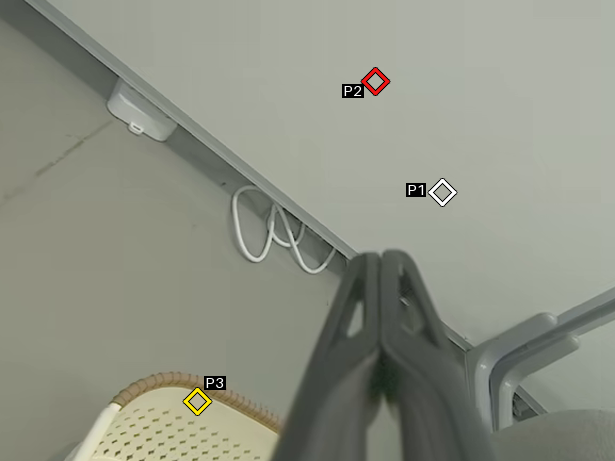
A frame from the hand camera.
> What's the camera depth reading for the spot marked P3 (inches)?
18.3 inches
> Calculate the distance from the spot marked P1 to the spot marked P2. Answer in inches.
7.7 inches
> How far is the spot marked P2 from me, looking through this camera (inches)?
26.8 inches
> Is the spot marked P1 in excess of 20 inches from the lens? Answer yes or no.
Yes
